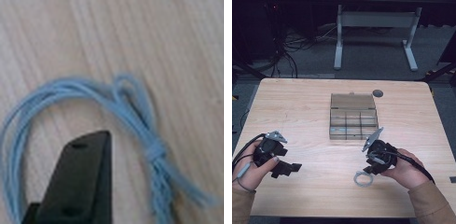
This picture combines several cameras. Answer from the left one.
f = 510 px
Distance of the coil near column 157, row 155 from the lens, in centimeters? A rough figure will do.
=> Around 14 centimeters.
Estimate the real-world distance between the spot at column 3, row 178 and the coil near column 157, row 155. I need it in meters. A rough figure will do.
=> Around 0.05 meters.
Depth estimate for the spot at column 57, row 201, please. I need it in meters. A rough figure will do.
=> Around 0.08 meters.
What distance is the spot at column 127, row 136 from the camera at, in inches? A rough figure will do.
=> Around 6 inches.
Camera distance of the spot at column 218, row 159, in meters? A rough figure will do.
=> Around 0.14 meters.
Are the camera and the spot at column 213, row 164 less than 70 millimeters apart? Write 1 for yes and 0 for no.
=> 0
